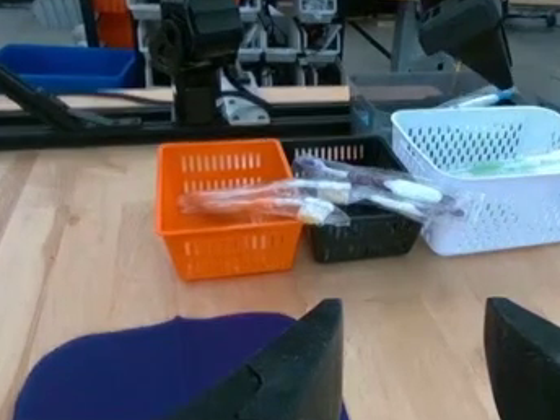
Operator: Next, the distance between the point at (139,383) and the point at (293,148). Use cm.
Robot: Straight line: 27.9 cm.
Operator: Is it the point at (538,373) or the point at (544,225) that's closer to the camera?
Robot: That's the point at (538,373).
Operator: Relative to the point at (293,148), how far back does the point at (23,18) sit, in cm?
Robot: Roughly 322.1 cm.
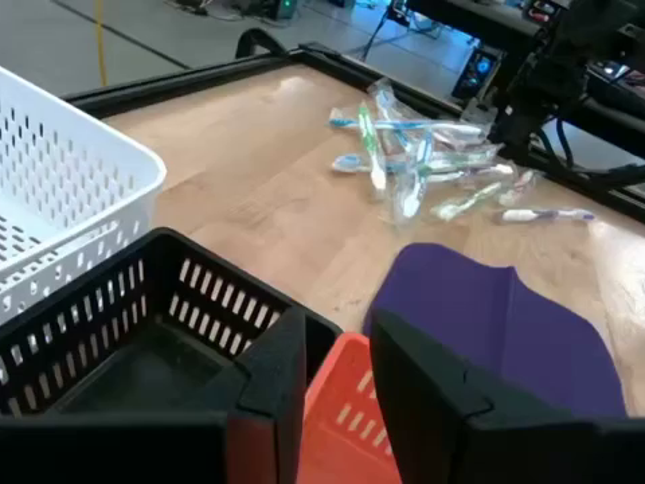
Operator: Next, the distance between the point at (8,96) and the point at (380,140). Use cm.
Robot: Straight line: 41.5 cm.
Operator: Is it the point at (380,140) or the point at (169,344) that's closer to the camera?
Robot: That's the point at (169,344).
Operator: Relative to the point at (8,96), how far back does the point at (329,229) sit, in cm?
Robot: Roughly 14.1 cm.
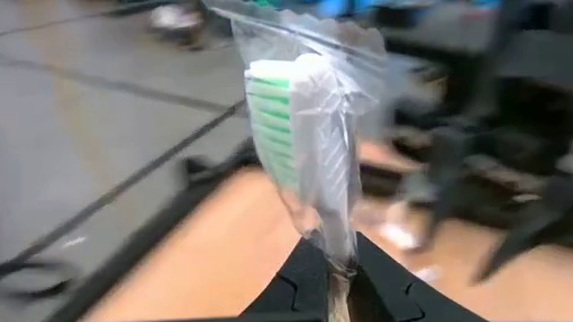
Operator: Next, the distance between the point at (169,78) and the point at (140,64). Use cm.
Robot: Straight line: 53.3 cm.
Operator: Is it the point at (494,133) or the point at (140,64) that's closer to the camera?
Robot: That's the point at (494,133).
Operator: Relative to the point at (424,161), how far back does the point at (92,183) sit, in cm?
Robot: Roughly 179.5 cm.
